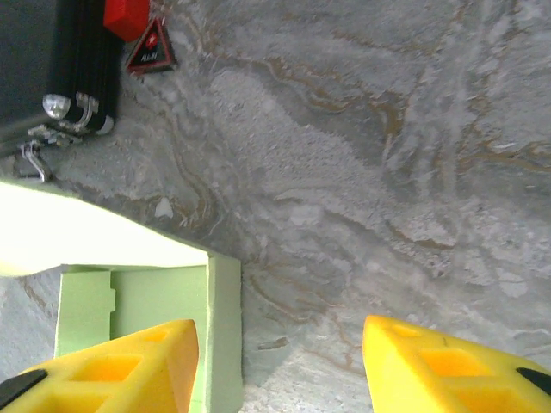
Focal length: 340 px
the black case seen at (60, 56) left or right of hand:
left
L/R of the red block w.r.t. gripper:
left
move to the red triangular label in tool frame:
4.7 inches to the left / 2.6 inches up / 11.1 inches forward
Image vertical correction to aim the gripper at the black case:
up
